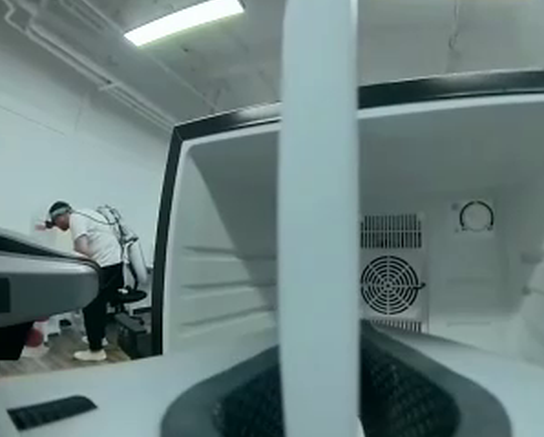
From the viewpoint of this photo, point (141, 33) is 84in away.
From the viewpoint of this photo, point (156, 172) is 164in away.
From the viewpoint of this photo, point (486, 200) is 11in away.
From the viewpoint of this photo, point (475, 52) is 97in away.
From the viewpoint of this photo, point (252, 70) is 153in away.
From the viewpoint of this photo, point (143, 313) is 140in away.
